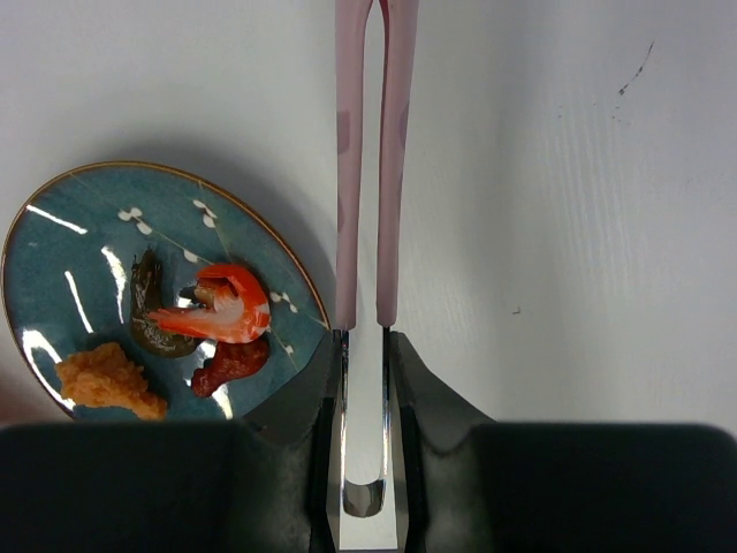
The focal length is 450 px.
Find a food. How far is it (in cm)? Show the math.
Location: (98, 377)
Endpoints: (107, 406), (120, 347)
Apparent size = √((120 − 107)² + (406 − 347)²) = 60 px
Physical size ≈ 3.7 cm
Distance from the camera = focal length × physical size / apparent size = 450 × 3.7 / 60 = 27.8 cm
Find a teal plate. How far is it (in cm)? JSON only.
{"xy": [75, 241], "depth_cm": 26.9}
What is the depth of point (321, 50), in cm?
22.2
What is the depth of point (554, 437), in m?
0.03
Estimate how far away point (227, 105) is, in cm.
23.9
